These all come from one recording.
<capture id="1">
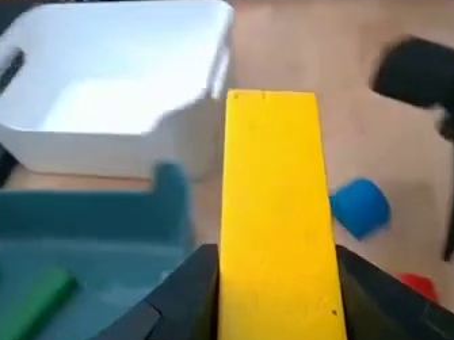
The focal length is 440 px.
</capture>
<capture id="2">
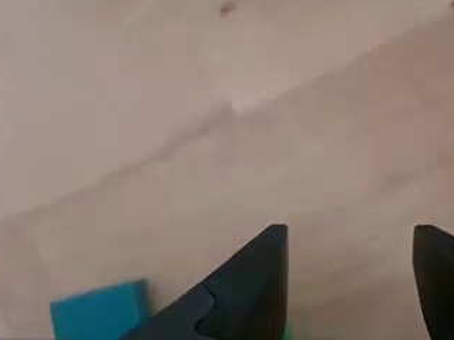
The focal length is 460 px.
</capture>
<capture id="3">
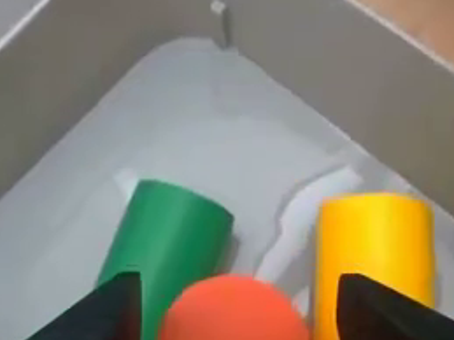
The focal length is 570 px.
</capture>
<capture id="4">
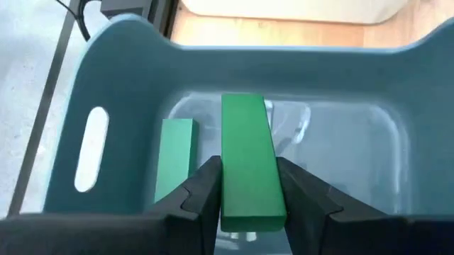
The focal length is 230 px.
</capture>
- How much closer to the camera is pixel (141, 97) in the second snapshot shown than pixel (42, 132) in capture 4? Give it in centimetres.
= 109.5
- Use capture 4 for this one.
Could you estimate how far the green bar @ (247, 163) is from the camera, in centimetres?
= 9.5
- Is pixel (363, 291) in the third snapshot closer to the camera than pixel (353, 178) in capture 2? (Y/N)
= Y
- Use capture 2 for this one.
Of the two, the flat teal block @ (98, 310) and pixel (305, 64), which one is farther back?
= pixel (305, 64)
